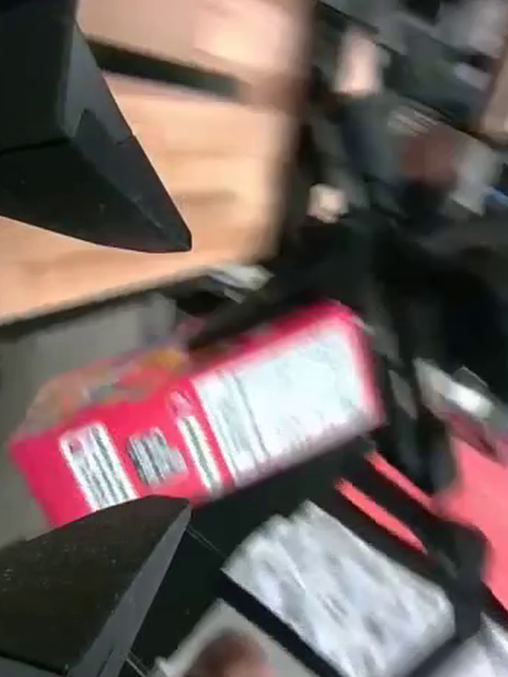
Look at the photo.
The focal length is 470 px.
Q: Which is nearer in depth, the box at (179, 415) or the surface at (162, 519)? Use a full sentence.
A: When the box at (179, 415) and the surface at (162, 519) are compared by distance to the camera, the closer is the surface at (162, 519).
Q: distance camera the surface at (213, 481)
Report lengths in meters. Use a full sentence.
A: Relative to the camera, the surface at (213, 481) sits at a depth of 0.174 m.
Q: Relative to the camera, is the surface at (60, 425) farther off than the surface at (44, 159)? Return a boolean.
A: true
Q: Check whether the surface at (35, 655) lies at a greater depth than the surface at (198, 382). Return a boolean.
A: false
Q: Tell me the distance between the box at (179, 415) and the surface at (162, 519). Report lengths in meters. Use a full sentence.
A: A straight line from the box at (179, 415) to the surface at (162, 519) would be 0.074 m long.
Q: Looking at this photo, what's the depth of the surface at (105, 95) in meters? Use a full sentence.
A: The camera sees the surface at (105, 95) at a depth of 0.064 m.
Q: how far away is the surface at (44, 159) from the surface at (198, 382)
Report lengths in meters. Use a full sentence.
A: The surface at (198, 382) and the surface at (44, 159) are 0.114 m apart.
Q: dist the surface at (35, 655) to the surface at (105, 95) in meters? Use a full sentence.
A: The segment joining the surface at (35, 655) and the surface at (105, 95) has a length of 0.076 m.
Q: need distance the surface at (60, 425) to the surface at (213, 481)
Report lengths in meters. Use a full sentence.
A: The vector from the surface at (60, 425) to the surface at (213, 481) has a length of 0.058 m.
